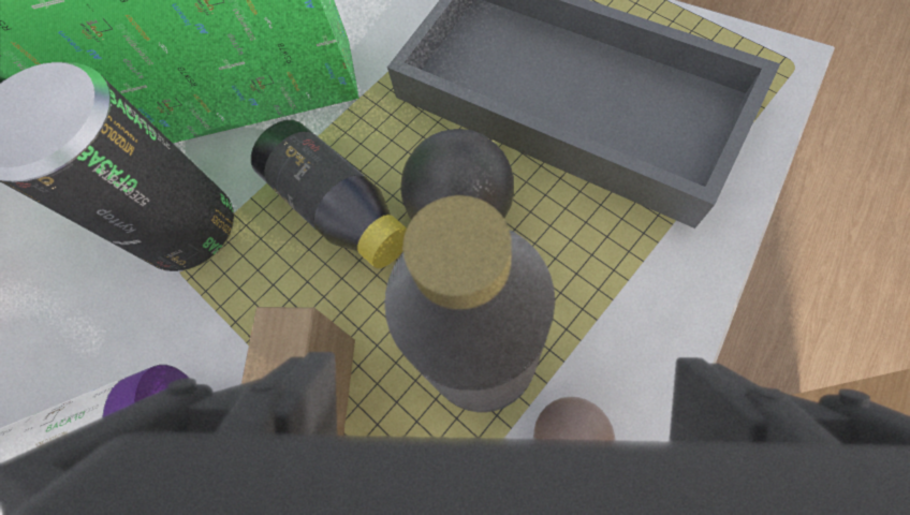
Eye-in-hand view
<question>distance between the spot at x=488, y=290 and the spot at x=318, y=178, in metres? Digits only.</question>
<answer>0.186</answer>
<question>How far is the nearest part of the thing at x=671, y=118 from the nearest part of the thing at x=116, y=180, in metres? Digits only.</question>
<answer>0.137</answer>
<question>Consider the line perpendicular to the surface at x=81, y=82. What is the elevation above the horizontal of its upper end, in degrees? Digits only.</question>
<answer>90</answer>
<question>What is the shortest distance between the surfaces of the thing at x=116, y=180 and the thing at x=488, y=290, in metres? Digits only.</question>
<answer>0.151</answer>
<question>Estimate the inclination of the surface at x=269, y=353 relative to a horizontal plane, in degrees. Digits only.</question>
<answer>0</answer>
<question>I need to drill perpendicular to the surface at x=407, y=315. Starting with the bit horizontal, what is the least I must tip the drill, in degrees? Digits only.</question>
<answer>30</answer>
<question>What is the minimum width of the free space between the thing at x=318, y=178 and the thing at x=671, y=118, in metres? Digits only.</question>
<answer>0.066</answer>
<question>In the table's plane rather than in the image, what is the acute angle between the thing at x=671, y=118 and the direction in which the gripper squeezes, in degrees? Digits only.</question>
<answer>30</answer>
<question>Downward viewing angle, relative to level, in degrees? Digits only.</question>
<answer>67</answer>
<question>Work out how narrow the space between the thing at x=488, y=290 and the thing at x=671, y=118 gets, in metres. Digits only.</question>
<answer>0.101</answer>
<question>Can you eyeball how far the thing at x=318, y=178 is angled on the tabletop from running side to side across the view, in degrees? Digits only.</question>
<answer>44</answer>
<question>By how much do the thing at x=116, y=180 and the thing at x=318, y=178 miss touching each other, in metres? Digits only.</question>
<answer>0.026</answer>
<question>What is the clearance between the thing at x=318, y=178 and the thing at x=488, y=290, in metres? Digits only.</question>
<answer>0.047</answer>
